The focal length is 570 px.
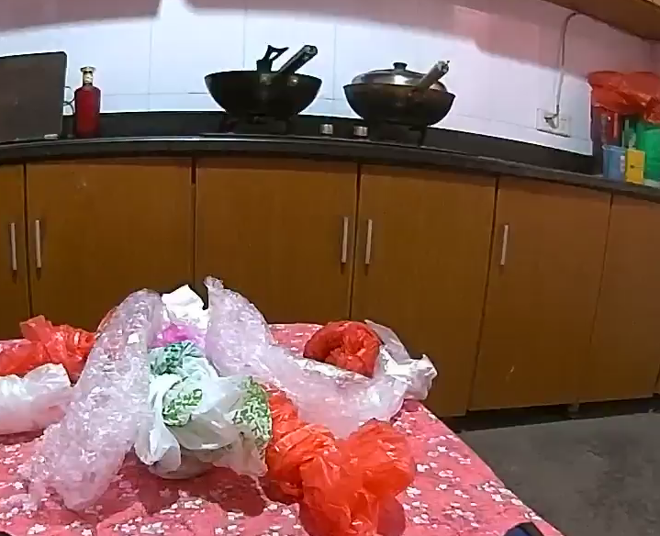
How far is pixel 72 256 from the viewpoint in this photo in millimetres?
1193

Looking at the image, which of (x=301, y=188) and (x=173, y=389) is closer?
(x=173, y=389)

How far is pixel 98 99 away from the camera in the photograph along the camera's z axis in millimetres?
1608

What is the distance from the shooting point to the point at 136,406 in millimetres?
353

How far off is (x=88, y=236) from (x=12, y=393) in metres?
0.859

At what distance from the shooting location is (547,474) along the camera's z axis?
137.0 cm

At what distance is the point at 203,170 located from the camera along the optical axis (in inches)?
49.08

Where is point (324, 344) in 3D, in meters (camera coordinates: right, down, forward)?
(-0.006, 0.081, 0.595)

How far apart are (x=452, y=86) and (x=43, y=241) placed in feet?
4.856

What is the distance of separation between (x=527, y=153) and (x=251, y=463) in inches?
79.18

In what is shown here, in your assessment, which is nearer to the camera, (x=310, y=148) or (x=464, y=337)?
(x=310, y=148)

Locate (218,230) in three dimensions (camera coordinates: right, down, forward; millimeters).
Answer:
(-251, -88, 1281)

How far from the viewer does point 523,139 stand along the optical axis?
2.083m

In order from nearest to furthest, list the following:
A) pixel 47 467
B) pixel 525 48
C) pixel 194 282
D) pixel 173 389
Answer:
pixel 47 467, pixel 173 389, pixel 194 282, pixel 525 48

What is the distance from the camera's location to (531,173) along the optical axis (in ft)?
4.803

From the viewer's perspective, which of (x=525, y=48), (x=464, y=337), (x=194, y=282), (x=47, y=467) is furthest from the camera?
(x=525, y=48)

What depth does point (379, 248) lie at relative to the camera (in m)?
1.395

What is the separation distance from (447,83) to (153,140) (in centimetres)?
118.5

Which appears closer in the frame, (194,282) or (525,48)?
(194,282)

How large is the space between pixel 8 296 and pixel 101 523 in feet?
3.408

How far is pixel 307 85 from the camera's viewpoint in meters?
1.462

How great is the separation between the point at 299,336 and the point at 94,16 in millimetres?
1460

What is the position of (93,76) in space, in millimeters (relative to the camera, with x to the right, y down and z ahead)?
(-733, -646, 1643)
